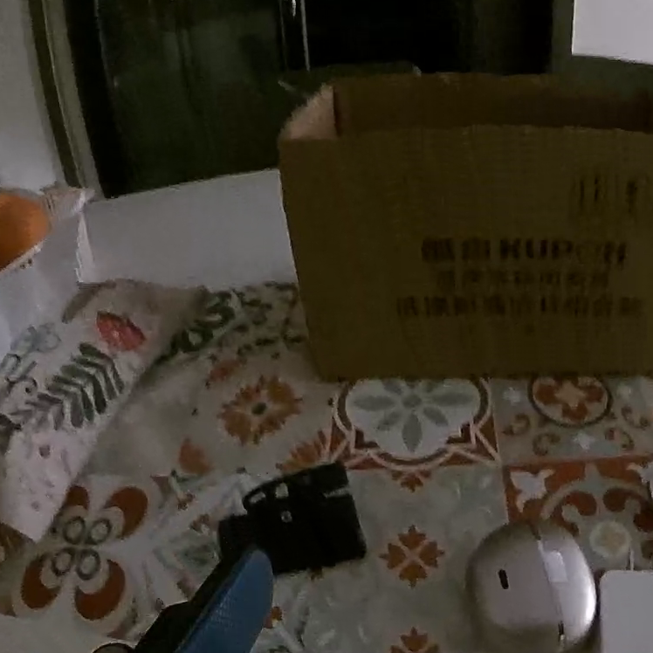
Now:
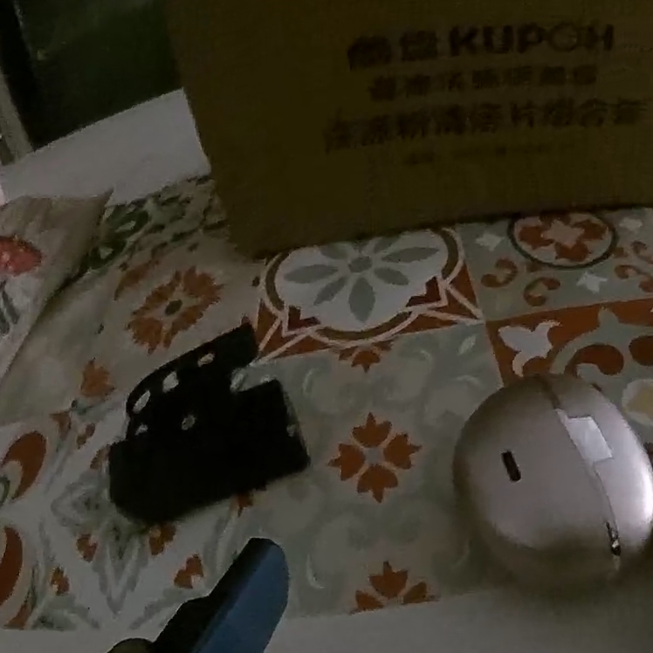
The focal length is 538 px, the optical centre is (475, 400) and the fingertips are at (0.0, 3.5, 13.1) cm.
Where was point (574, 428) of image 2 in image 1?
[546, 558]
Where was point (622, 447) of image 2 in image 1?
[577, 575]
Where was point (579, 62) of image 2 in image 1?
[597, 270]
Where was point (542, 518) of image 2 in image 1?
[518, 615]
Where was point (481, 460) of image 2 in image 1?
[485, 570]
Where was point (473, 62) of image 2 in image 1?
[516, 264]
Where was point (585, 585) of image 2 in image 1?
out of view
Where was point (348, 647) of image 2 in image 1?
out of view
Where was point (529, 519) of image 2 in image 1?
[510, 614]
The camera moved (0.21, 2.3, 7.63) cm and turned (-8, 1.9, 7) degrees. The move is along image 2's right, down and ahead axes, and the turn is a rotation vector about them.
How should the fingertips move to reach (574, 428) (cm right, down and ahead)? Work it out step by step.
In image 1: (546, 558)
Lens distortion: too large to triangulate
Depth ≈ 13.3 cm
Right of the camera = (x - centre x) × depth / focal length = (574 - 475) × 13.3 / 538 = 2.4 cm
Down from the camera = (y - centre y) × depth / focal length = (428 - 400) × 13.3 / 538 = 0.7 cm
Offset = (right, down, depth) - fingertips = (2.4, 0.7, 13.3) - (0.0, 3.5, 13.1) = (2.4, -2.8, 0.2) cm
If I closed now, would that point be between the fingertips? no
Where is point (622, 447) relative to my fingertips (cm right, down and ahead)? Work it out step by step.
In image 1: (577, 575)
Lens distortion: too large to triangulate
Depth ≈ 13.2 cm
Right of the camera = (x - centre x) × depth / focal length = (622 - 475) × 13.2 / 538 = 3.6 cm
Down from the camera = (y - centre y) × depth / focal length = (447 - 400) × 13.2 / 538 = 1.2 cm
Offset = (right, down, depth) - fingertips = (3.6, 1.2, 13.2) - (0.0, 3.5, 13.1) = (3.6, -2.3, 0.1) cm
If I closed now, would that point be between the fingertips? no
